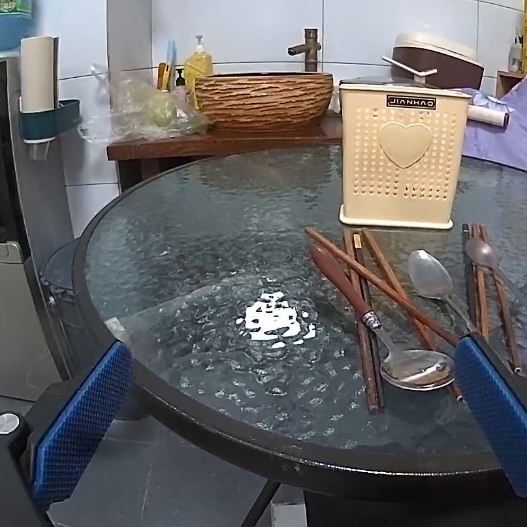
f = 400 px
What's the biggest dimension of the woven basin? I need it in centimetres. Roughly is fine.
Based on the photo, the length of the woven basin is estimated at 35 cm.
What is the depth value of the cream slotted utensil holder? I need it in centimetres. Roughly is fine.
The cream slotted utensil holder lies at roughly 41 cm from the camera.
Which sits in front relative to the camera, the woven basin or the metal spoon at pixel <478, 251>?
Of the woven basin and the metal spoon at pixel <478, 251>, the one in front from the camera's view is the metal spoon.
